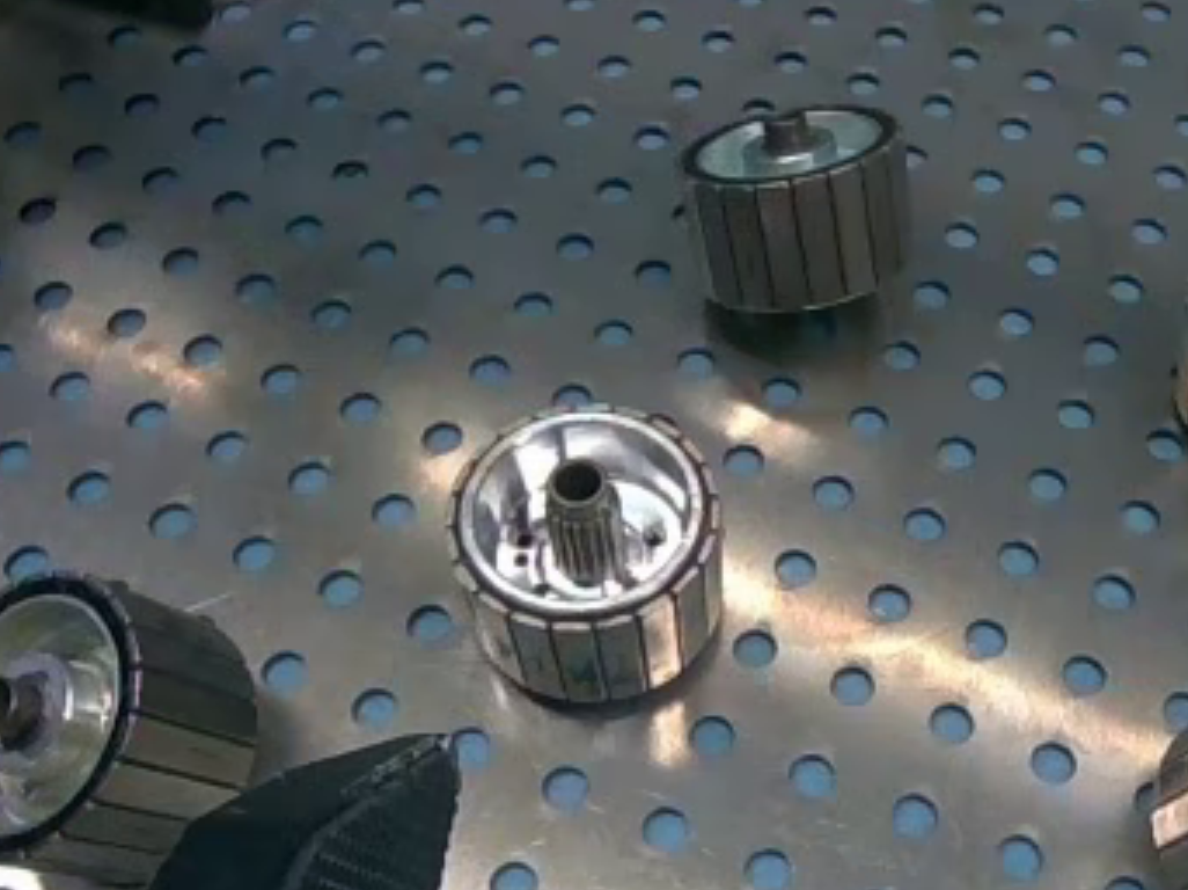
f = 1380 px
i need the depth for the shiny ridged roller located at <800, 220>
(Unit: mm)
Maybe 225 mm.

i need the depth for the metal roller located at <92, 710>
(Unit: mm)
Maybe 177 mm.

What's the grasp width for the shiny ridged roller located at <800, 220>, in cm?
Approximately 3.6 cm.

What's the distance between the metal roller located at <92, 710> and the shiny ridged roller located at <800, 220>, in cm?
Around 13.0 cm.

